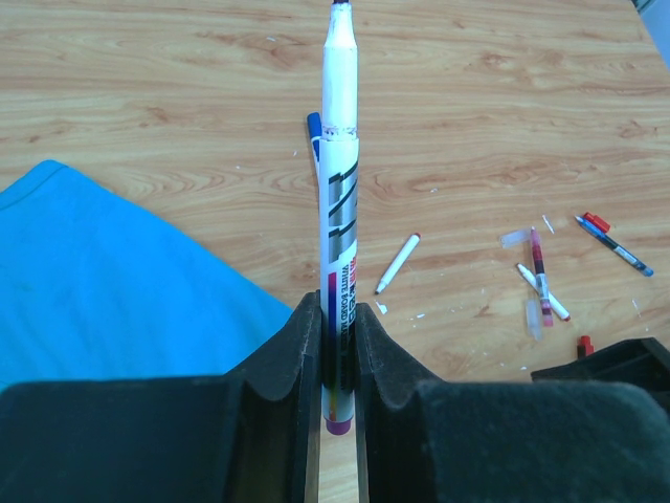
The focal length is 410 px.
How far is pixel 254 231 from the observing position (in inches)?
15.94

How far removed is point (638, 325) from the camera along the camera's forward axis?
48.8 cm

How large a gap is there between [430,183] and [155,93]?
318 millimetres

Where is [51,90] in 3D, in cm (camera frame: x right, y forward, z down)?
(-28.7, 40.0, -16.3)

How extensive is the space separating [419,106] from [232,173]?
0.834ft

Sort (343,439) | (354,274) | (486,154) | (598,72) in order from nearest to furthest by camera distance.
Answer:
1. (354,274)
2. (343,439)
3. (486,154)
4. (598,72)

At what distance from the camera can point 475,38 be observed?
0.59 metres

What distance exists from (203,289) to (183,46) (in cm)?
29.3

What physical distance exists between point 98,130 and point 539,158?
20.58 inches

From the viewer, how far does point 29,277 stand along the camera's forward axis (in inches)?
12.10

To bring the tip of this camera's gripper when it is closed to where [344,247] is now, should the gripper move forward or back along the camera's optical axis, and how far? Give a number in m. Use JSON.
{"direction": "back", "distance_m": 0.040}

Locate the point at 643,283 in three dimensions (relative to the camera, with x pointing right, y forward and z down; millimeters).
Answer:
(383, 513, 36)

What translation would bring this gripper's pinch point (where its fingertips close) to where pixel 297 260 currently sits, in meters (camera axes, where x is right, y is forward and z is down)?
(-0.042, 0.257, -0.013)

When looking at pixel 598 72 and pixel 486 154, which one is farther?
pixel 598 72

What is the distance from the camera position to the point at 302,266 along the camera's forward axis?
0.41 metres

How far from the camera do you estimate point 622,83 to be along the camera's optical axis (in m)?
0.65

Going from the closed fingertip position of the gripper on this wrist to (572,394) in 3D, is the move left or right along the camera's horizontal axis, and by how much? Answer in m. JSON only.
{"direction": "right", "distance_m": 0.020}

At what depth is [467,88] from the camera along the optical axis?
21.68 inches

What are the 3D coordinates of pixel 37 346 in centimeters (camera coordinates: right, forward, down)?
(-22.3, 29.6, 6.7)

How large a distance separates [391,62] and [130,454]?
0.57m

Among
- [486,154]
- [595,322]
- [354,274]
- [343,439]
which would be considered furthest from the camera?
[486,154]

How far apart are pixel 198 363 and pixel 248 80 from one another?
31.7 cm

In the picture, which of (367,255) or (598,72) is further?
(598,72)

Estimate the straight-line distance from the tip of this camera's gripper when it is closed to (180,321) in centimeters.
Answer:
22.9

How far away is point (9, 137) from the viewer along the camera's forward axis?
1.228 ft

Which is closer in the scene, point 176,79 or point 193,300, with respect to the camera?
point 193,300

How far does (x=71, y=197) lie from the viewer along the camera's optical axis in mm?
336
